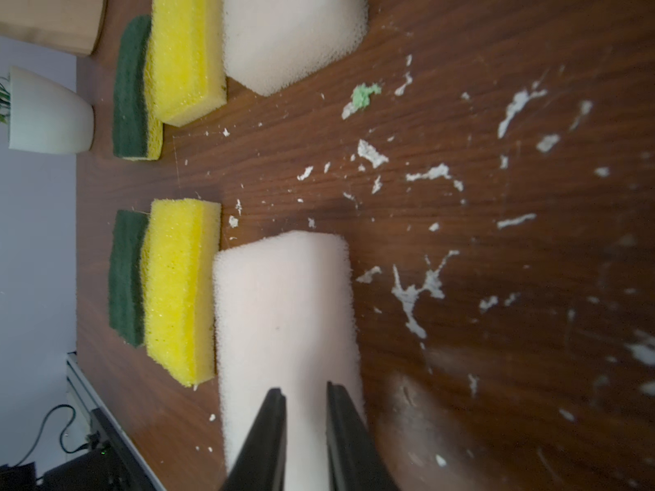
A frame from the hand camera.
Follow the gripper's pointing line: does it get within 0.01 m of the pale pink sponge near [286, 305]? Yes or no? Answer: No
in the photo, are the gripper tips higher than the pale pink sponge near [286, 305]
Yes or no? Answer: No
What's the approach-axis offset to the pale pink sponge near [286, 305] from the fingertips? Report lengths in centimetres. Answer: 2.4
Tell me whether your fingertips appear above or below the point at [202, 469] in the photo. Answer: Above
